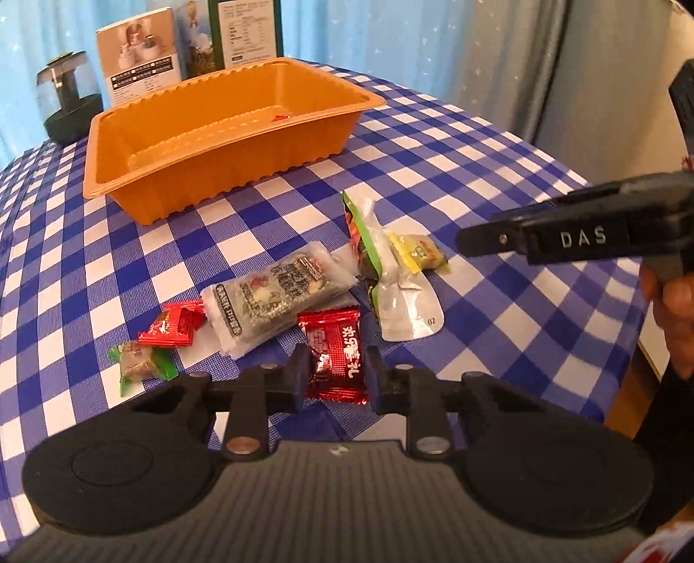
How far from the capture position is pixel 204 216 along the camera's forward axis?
0.25 metres

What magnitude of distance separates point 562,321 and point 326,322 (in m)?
0.17

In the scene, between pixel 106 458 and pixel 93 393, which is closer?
pixel 106 458

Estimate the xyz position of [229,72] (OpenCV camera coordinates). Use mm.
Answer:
(-139, -258, 339)

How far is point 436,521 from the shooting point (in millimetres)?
39

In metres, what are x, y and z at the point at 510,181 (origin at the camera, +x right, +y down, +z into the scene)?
(0.186, -0.100, 0.303)

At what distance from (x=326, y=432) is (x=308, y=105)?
1.168 ft

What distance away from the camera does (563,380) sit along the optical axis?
15.7cm

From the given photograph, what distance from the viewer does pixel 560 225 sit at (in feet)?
0.37

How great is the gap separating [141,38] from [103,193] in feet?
1.31

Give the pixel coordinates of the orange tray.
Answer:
[226,130]

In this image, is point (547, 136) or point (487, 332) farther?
point (547, 136)

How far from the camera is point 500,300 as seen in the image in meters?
0.20

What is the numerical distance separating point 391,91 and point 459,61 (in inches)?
29.01

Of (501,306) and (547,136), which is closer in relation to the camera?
(501,306)

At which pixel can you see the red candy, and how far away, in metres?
(335,356), 0.152 metres

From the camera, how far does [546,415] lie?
0.06 metres

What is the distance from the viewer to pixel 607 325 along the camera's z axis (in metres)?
0.18

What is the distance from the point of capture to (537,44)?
2.584 feet
